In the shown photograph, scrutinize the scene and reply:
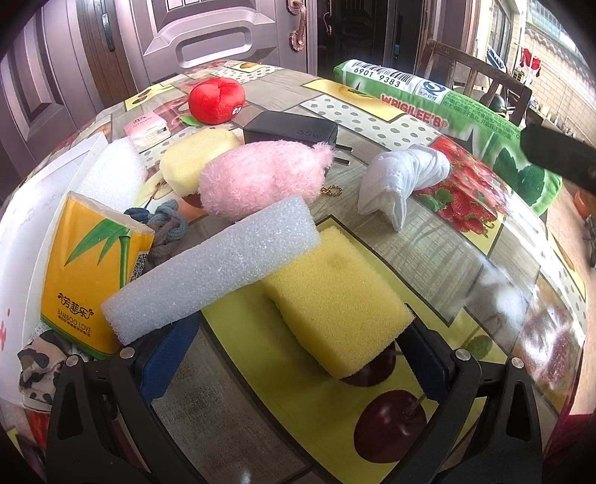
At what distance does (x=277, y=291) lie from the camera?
0.090 m

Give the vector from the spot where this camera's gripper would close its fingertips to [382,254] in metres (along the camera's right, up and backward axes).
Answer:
(0.054, 0.028, -0.004)

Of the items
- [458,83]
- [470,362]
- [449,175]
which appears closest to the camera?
[470,362]

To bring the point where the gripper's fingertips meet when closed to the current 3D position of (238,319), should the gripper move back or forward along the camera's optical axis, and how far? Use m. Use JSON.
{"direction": "back", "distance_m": 0.019}

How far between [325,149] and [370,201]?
41 millimetres

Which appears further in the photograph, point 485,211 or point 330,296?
point 485,211

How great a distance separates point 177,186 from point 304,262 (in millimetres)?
117

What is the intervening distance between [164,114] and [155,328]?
1.133ft

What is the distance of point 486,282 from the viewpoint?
0.116 m

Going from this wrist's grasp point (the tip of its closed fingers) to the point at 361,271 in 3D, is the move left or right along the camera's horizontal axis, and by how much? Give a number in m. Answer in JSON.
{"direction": "right", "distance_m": 0.028}

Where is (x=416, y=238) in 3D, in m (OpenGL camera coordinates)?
(0.082, 0.004, -0.141)

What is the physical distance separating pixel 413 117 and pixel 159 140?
314 mm

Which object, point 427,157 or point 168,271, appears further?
point 427,157

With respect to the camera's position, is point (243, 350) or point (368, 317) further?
point (243, 350)

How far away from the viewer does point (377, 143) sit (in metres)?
0.203

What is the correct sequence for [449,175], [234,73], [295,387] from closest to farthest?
[295,387] → [449,175] → [234,73]

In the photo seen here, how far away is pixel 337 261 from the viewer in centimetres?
9.5

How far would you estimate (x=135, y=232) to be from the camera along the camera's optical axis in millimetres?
83

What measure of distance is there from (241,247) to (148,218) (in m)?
0.096

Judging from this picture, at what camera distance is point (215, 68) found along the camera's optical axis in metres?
0.416

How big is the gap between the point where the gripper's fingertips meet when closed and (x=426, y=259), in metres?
0.088

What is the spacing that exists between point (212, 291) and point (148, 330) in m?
0.034

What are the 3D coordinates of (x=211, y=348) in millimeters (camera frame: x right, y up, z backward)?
(-42, -53, -102)

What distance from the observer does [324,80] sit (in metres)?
0.301

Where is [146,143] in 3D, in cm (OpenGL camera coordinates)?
(-17.5, 11.7, -21.0)

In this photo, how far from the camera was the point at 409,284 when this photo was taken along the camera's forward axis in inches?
4.79

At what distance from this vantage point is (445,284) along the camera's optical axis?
0.120 meters
